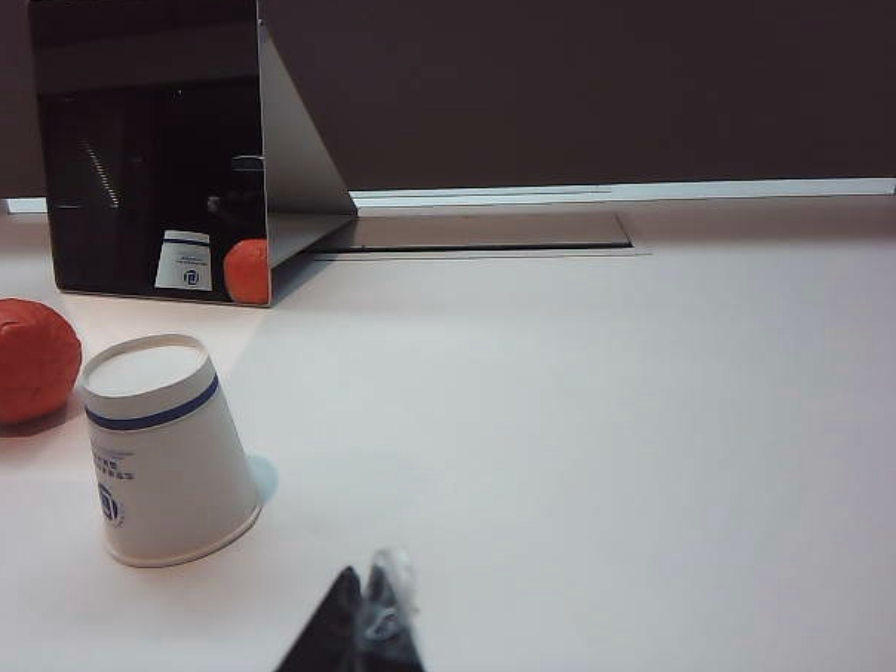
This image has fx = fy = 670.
1. Looking at this photo's reflection in a mirror, which side of the picture is the cup on, left or right?
right
2. If the orange ball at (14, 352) were slid sideways to the farther side edge of the photo, which edge would it reach, left or right?
right
3. A tight bounding box around the orange ball must grow to also include the cup. Which side edge has to be pushed outward, the right or left one?
right
